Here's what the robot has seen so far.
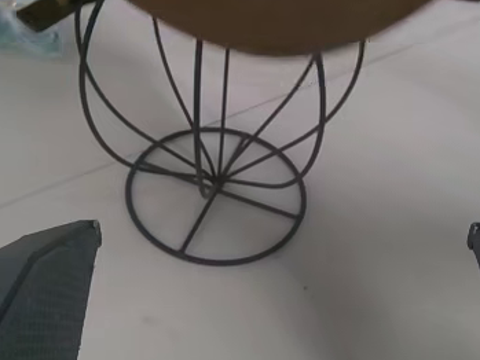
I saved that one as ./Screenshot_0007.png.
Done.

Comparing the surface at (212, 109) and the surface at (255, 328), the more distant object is the surface at (212, 109).
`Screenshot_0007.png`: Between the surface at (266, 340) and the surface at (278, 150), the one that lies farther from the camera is the surface at (278, 150).
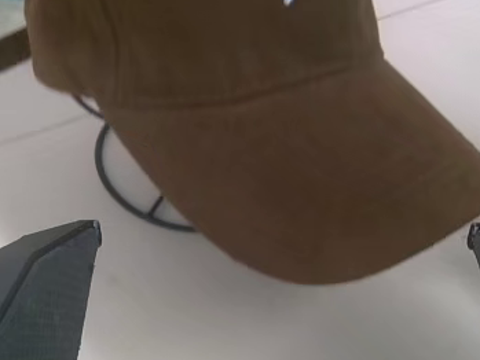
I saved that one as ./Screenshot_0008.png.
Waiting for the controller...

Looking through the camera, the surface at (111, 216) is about 30.6 cm away.
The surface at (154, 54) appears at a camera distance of 21.8 cm.
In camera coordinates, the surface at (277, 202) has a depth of 21.9 cm.
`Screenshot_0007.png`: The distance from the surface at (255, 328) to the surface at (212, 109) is 18.8 cm.
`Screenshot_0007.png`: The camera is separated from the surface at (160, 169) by 37.4 cm.
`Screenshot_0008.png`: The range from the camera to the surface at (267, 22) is 22.0 cm.
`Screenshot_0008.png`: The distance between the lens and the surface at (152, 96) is 22.6 cm.
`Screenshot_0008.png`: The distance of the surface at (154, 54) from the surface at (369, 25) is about 9.5 cm.
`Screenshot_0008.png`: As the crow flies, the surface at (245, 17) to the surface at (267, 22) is 1.0 cm.
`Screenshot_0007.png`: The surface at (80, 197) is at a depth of 35.4 cm.
